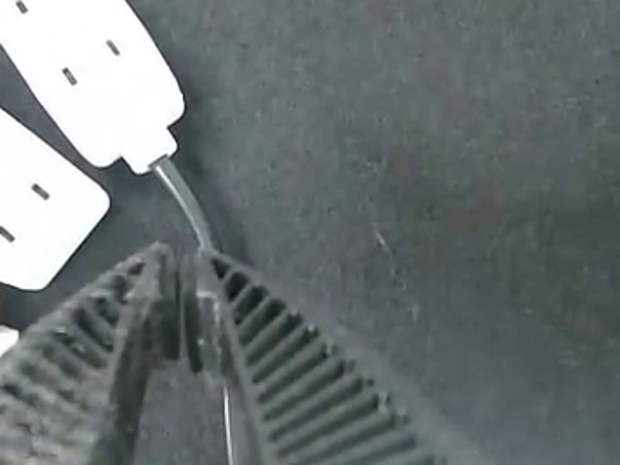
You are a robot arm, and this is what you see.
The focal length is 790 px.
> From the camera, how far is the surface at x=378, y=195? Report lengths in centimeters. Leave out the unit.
18.9
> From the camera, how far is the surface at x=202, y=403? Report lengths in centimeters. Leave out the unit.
18.3
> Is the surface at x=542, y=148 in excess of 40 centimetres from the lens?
nope
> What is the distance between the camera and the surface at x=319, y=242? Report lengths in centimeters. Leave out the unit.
18.7
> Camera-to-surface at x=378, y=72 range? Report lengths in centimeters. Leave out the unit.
19.2
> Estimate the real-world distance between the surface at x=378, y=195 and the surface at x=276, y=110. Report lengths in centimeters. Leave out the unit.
3.2
